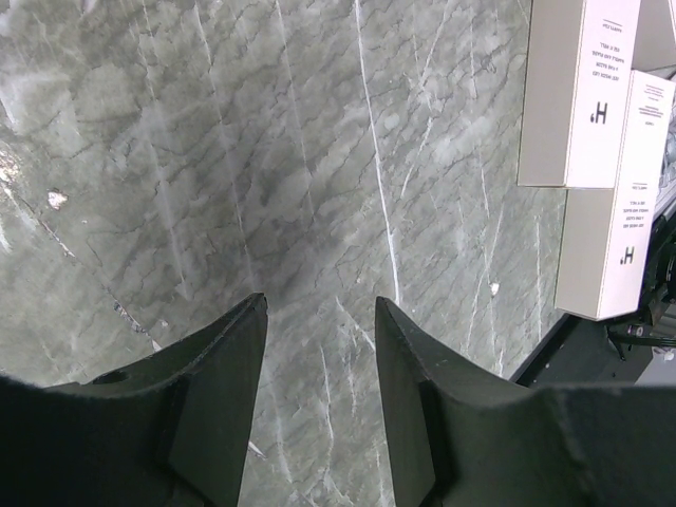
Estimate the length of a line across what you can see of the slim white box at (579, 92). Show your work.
True size ~ 6.2 cm
Edge pixels: (526, 88), (626, 97)
Apparent size = sqrt((626 - 526)**2 + (97 - 88)**2) = 100 px
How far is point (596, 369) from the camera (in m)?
0.35
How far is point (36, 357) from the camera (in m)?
0.15
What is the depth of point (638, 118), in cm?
26.6
